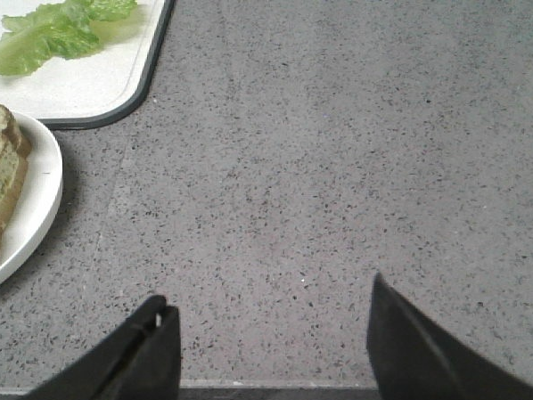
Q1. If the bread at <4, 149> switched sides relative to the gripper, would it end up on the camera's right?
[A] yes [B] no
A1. A

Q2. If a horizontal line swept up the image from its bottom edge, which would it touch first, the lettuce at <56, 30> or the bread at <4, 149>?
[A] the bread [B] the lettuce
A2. A

